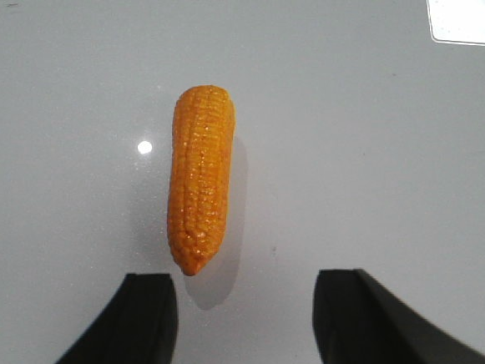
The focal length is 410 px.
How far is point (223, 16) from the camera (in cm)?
37.9
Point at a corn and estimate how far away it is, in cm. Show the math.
Location: (203, 118)
Endpoints: (194, 273), (206, 85)
Size in pixels = sqrt((206 - 194)^2 + (273 - 85)^2) = 188 px
Real size: about 13.2 cm
Distance from the camera = focal length * real size / size in pixels = 410 * 13.2 / 188 = 28.8 cm
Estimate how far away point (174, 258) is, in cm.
26.2
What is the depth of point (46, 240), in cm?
28.8
